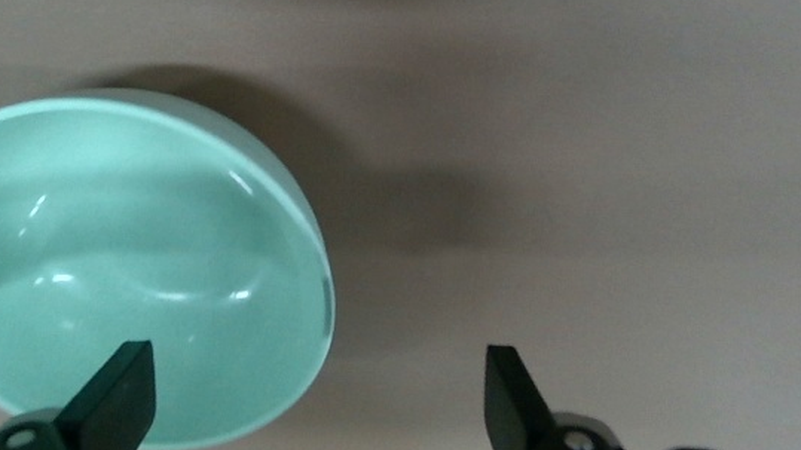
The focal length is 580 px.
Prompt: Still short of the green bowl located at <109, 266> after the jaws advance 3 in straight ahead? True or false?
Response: false

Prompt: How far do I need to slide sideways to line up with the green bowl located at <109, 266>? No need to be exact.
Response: I'd say 3 in to the left.

